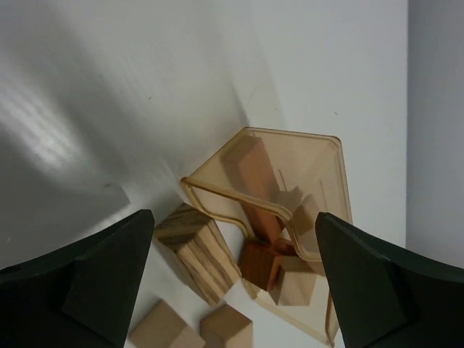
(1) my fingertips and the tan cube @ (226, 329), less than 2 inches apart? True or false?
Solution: false
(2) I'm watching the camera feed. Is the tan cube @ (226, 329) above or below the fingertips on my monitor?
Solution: below
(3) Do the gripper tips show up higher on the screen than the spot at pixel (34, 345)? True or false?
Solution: true
